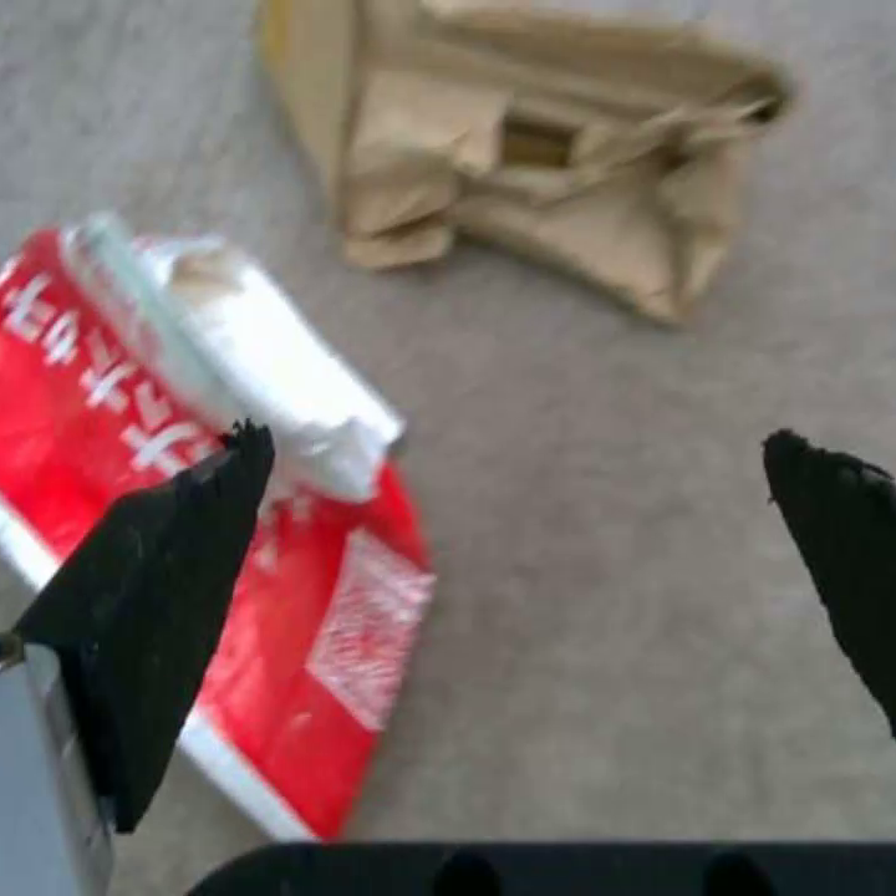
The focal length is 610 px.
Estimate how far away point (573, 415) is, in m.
0.206
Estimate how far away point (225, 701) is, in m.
0.161
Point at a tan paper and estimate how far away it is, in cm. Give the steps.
Pixel: (578, 141)
Endpoints: (283, 100), (741, 185)
Span in pixels = √((741 − 283)² + (185 − 100)²) = 466 px
Actual span ≈ 15.4 cm
Depth = focal length × actual span ÷ span in pixels = 610 × 15.4 ÷ 466 = 20.2 cm
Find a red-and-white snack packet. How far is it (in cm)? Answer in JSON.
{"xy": [46, 412], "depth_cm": 17.1}
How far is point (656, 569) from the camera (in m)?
0.197
